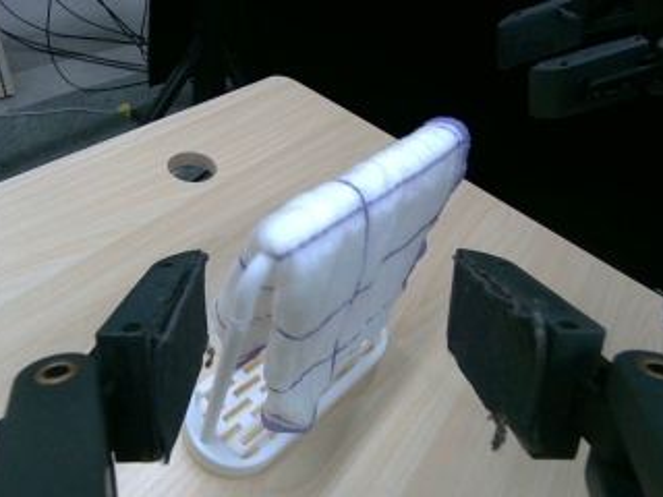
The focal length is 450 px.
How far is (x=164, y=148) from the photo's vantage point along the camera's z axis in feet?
1.51

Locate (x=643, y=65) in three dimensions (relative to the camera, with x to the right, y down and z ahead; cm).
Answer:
(12.2, -7.2, 18.7)

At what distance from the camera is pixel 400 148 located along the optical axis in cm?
19.4

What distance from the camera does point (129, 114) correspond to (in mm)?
1481

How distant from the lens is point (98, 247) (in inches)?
13.87

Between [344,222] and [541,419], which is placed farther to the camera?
[344,222]

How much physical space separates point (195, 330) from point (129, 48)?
2.03 metres

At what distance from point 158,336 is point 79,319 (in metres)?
0.29

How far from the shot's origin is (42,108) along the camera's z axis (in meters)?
1.38

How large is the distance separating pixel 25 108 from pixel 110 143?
124.2 centimetres

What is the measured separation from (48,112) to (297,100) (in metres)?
1.19

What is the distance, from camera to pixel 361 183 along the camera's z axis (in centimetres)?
16.7

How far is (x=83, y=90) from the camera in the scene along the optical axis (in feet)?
4.95

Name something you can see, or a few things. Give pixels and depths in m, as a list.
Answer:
- towel [353, 270]: 0.175 m

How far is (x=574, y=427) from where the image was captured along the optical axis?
0.07m

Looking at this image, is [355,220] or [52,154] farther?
[52,154]

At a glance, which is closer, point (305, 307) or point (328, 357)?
point (305, 307)

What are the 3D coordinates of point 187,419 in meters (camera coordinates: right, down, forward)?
(-0.085, 0.101, 0.259)
